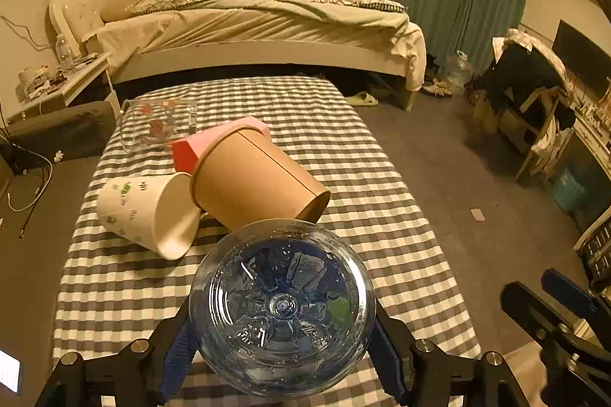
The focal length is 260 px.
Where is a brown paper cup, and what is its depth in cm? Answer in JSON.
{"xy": [244, 180], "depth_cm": 18.4}
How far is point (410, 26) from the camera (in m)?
1.027
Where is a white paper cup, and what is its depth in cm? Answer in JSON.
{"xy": [153, 211], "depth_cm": 17.3}
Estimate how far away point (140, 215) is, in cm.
17.6
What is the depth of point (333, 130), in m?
0.353
